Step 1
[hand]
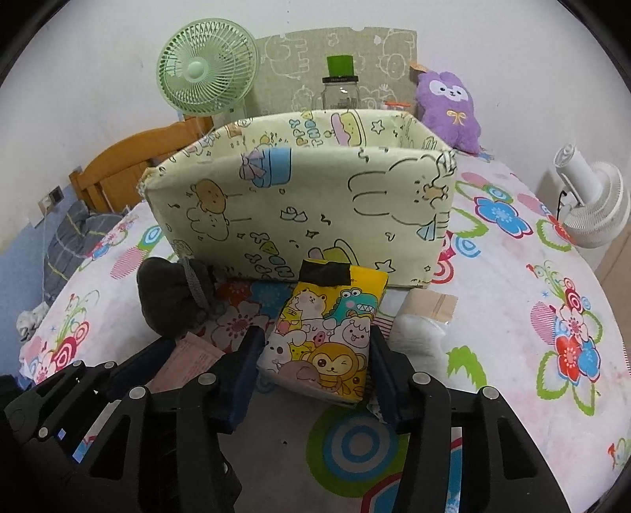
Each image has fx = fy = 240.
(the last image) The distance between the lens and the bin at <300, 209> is 13 centimetres.
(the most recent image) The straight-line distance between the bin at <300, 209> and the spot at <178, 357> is 11 centimetres.
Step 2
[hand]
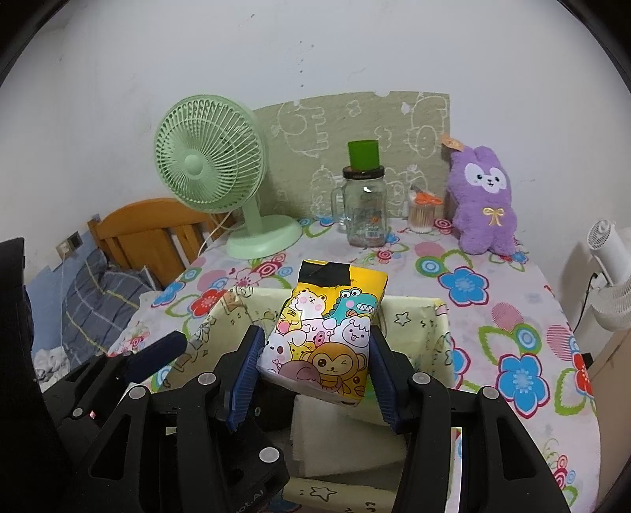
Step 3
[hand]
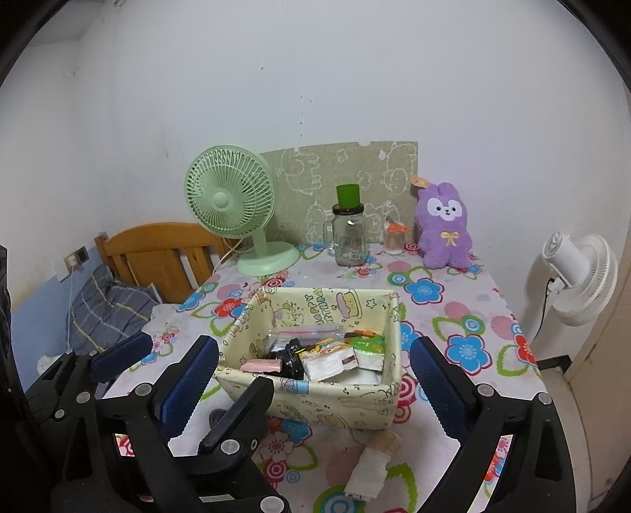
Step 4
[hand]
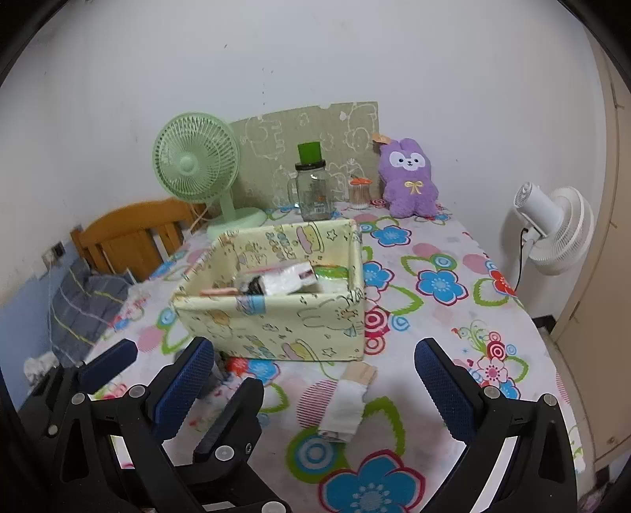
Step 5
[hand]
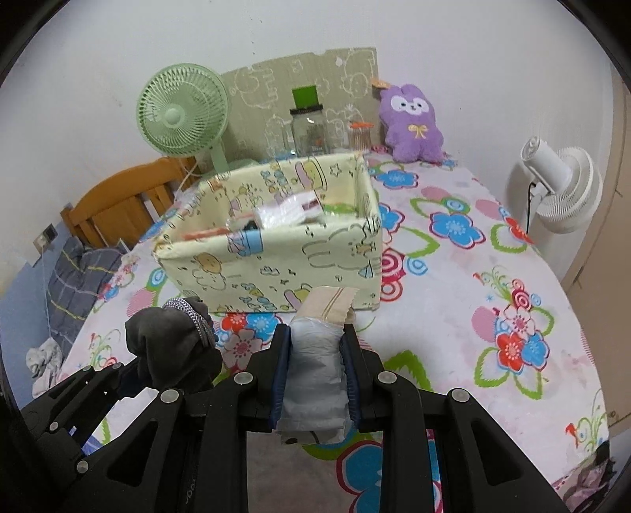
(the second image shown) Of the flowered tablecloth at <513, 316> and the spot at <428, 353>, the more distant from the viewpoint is the flowered tablecloth at <513, 316>.
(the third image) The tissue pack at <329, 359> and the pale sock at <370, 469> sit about 13 centimetres from each other.
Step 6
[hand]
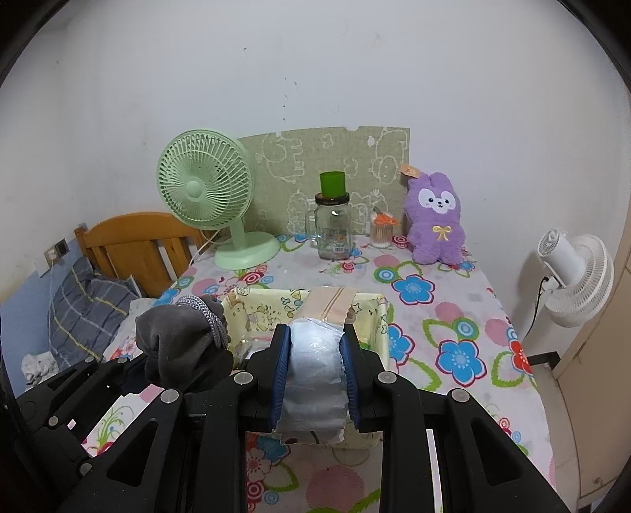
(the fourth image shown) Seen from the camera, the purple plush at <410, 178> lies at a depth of 50 centimetres.
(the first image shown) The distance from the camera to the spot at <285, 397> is 12 centimetres.
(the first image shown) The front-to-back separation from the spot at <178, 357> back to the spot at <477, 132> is 23 centimetres.
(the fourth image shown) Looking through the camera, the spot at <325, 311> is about 20 centimetres away.
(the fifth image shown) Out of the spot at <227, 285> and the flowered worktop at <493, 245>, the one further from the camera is the flowered worktop at <493, 245>.
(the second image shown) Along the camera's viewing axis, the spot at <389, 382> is 8 centimetres out.
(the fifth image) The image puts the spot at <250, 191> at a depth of 29 centimetres.
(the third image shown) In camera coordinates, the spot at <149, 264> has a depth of 90 centimetres.
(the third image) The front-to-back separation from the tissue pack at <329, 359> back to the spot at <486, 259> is 39 centimetres.
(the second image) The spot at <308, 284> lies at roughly 13 centimetres from the camera.
